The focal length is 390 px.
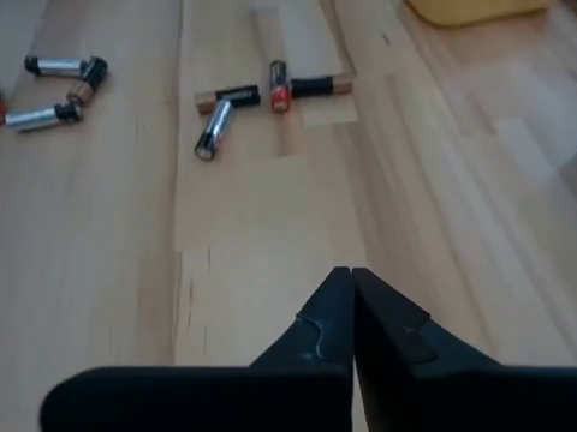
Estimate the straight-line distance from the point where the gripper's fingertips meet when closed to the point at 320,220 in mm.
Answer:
135

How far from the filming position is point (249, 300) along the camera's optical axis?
215 millimetres

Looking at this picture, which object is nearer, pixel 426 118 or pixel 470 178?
pixel 470 178

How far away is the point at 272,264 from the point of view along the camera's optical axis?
0.227 m

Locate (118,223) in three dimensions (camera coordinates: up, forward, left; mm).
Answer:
(-5, 251, 107)

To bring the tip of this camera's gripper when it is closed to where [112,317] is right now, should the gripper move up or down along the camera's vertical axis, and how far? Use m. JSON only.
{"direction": "down", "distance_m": 0.036}

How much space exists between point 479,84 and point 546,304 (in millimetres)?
187

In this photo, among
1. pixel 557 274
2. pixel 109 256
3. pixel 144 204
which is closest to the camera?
pixel 557 274

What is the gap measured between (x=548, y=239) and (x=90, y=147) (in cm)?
31.4

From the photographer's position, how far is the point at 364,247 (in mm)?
229

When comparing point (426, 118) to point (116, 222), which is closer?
point (116, 222)

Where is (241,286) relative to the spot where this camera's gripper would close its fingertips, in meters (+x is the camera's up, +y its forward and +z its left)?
(-0.020, 0.112, 0.043)

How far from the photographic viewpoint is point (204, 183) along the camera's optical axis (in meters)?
0.265

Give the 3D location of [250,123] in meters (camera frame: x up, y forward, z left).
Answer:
(0.070, 0.296, 0.028)

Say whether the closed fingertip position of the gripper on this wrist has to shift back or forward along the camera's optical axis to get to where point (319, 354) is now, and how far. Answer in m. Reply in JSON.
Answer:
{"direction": "back", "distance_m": 0.048}

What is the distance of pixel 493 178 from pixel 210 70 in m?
0.240

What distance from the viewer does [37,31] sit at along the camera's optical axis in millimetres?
387

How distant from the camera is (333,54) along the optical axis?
0.339 meters

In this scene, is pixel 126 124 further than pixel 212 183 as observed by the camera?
Yes

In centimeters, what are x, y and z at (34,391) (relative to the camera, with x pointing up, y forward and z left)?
(-8.6, 19.6, 12.4)

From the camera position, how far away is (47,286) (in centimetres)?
22.9

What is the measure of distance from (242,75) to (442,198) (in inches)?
7.63

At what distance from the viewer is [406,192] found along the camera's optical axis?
0.249 meters

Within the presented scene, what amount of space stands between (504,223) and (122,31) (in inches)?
14.68

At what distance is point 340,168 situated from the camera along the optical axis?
0.265m

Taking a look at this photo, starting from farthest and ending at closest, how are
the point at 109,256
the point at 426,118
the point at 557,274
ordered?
the point at 426,118
the point at 109,256
the point at 557,274

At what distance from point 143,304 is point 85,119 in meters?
0.172
